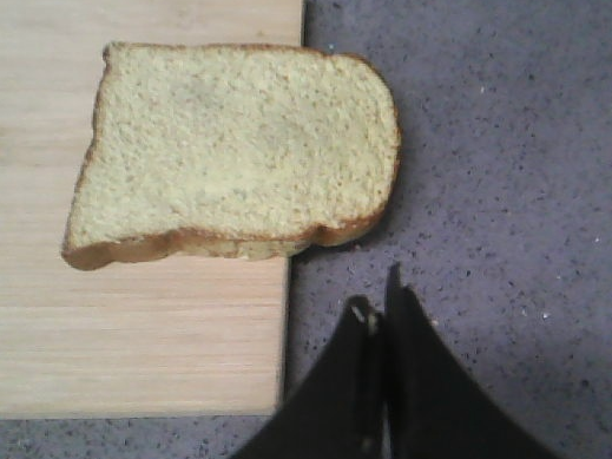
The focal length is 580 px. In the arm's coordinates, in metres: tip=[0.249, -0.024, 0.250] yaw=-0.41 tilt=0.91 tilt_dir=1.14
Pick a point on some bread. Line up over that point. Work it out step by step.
Bread: pixel (255, 152)
Going straight down, the gripper lands at: (376, 443)
Offset right in the picture ≈ -0.056 m
Offset up in the picture ≈ 0.121 m
Picture right, in the arm's axes = (cos(yaw), sin(yaw)) = (cos(-0.41), sin(-0.41)) = (0.917, -0.399)
Picture up, in the arm's axes = (-sin(yaw), cos(yaw)) = (0.399, 0.917)
Move = offset right × picture right + offset up × picture up = -0.056 × (0.917, -0.399) + 0.121 × (0.399, 0.917) = (-0.003, 0.133) m
New position = tip + move = (0.249, -0.024) + (-0.003, 0.133) = (0.246, 0.109) m
Distance to move = √((-0.003)² + 0.133²) = 0.133 m
Lined up already (within 0.02 m)? 0.133 ≥ 0.02, so no
